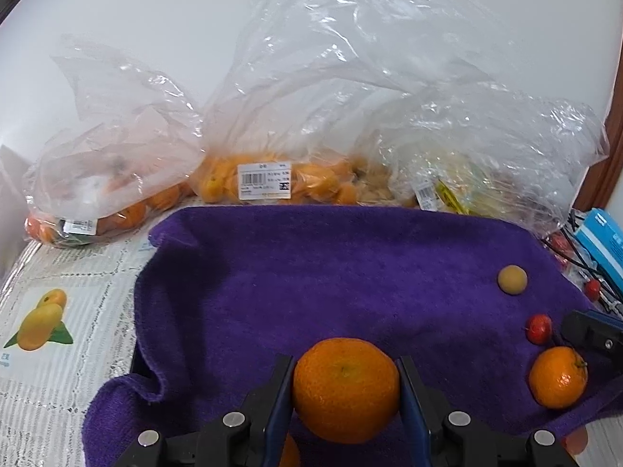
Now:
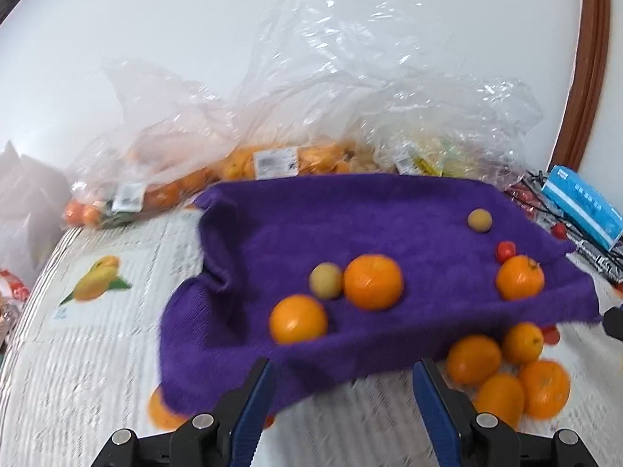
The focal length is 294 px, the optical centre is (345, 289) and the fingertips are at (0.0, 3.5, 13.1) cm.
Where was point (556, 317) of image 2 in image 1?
[588, 416]
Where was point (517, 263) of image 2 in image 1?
[560, 358]
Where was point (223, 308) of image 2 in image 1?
[163, 414]
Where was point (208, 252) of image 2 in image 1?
[142, 334]
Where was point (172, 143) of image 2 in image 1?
[130, 154]
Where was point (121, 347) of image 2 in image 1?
[58, 424]
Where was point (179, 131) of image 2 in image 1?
[137, 139]
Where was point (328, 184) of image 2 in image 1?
[327, 218]
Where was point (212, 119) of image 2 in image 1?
[175, 124]
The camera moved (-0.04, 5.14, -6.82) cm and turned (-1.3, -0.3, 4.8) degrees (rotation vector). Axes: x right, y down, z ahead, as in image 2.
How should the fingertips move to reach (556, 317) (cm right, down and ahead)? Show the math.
Same point in image 1: (588, 416)
Lens distortion: too large to triangulate
Estimated depth ≈ 21.1 cm
Right of the camera ≈ 18.8 cm
Down from the camera ≈ 2.5 cm
Offset = (right, down, depth) - fingertips = (18.8, 2.5, 21.1) - (0.0, 3.5, 13.1) = (18.8, -1.0, 8.0) cm
Is that point where the fingertips would close? no
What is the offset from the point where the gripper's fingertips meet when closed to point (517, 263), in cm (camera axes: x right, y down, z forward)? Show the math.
Same point in image 1: (560, 358)
Lens distortion: too large to triangulate
Estimated depth ≈ 21.3 cm
Right of the camera ≈ 14.3 cm
Down from the camera ≈ -2.2 cm
Offset = (right, down, depth) - fingertips = (14.3, -2.2, 21.3) - (0.0, 3.5, 13.1) = (14.3, -5.7, 8.2) cm
Is that point where the fingertips would close? no
